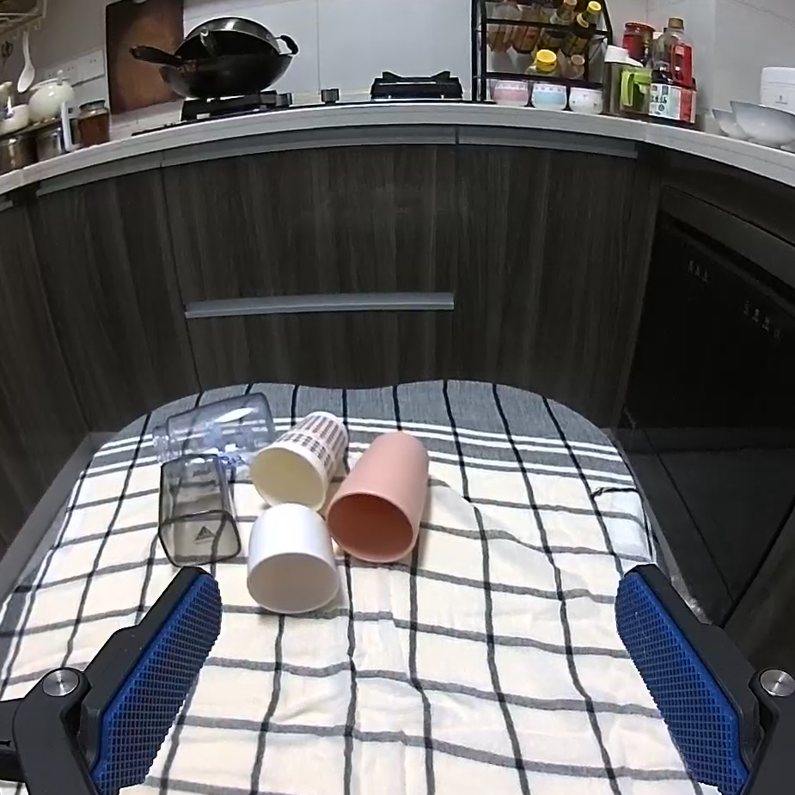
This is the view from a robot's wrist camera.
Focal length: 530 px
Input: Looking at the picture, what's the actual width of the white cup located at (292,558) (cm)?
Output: Maybe 6.4cm.
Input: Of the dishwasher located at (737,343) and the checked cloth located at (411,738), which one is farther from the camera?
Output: The dishwasher is farther.
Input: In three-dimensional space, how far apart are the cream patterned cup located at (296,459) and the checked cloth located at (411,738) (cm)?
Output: Estimated: 25.2cm.
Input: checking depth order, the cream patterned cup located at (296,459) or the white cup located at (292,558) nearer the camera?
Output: Pretty sure it's the white cup.
